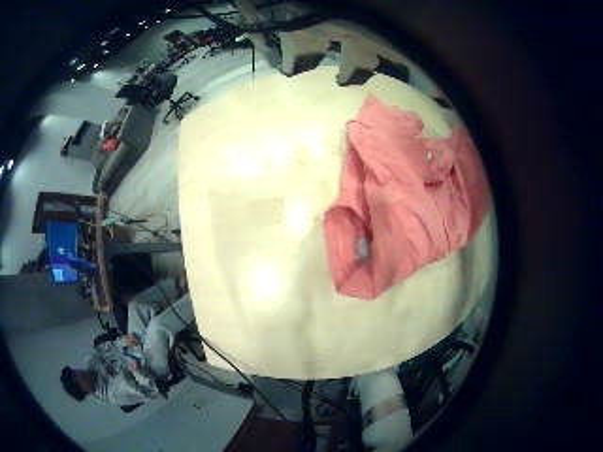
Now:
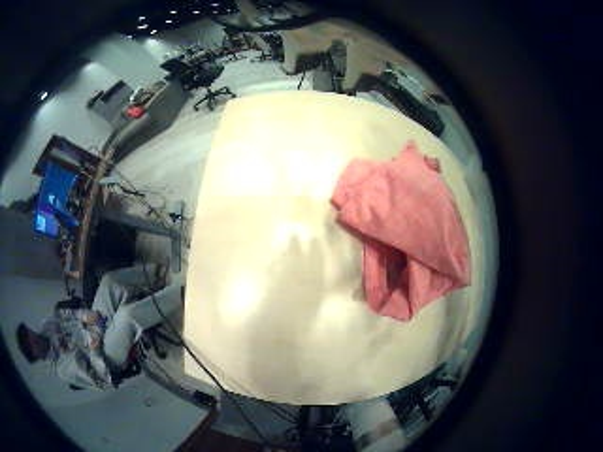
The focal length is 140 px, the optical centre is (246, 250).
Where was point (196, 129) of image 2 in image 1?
[173, 141]
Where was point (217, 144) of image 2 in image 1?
[182, 170]
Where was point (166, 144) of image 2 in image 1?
[150, 165]
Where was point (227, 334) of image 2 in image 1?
[229, 326]
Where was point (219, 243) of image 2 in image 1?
[205, 257]
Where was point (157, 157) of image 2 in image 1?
[146, 180]
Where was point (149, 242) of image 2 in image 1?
[163, 260]
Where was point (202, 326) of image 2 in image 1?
[211, 324]
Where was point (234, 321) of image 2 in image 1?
[231, 315]
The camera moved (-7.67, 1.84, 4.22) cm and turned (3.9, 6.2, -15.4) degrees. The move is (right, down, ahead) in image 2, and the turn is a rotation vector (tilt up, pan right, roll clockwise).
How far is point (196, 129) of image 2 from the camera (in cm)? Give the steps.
In image 1: (173, 141)
Lens distortion: too large to triangulate
Estimated depth ≈ 148.0 cm
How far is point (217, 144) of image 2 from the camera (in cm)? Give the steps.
In image 1: (182, 170)
Lens distortion: too large to triangulate
Estimated depth ≈ 28.6 cm
